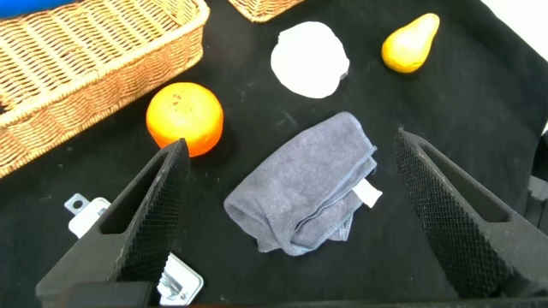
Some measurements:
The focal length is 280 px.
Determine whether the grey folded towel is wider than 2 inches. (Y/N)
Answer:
Y.
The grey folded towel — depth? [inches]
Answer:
~11.6 inches.
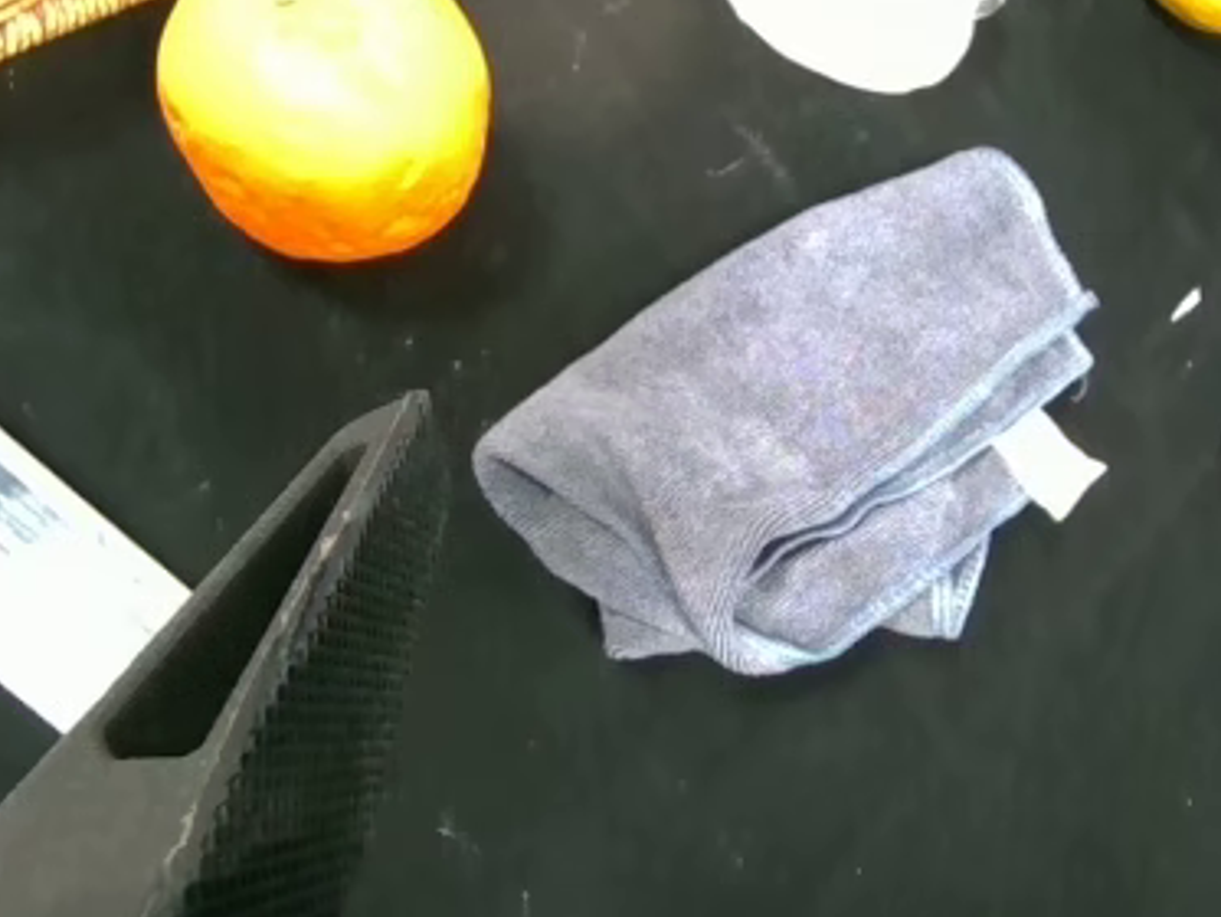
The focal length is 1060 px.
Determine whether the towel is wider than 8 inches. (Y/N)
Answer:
N.
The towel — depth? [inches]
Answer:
~11.1 inches.
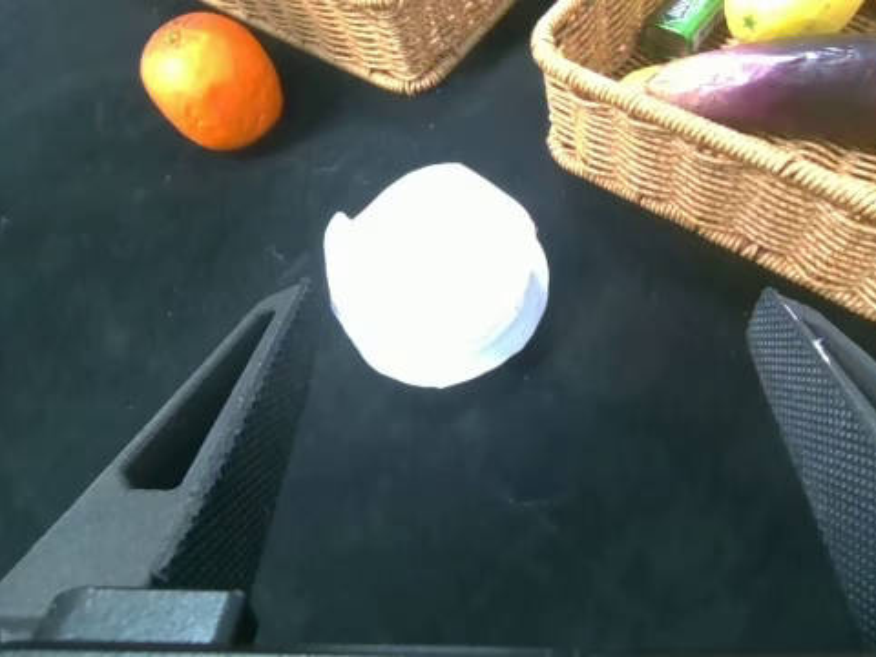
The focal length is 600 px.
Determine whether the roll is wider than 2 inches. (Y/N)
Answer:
Y.
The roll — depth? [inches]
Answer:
~10.6 inches.
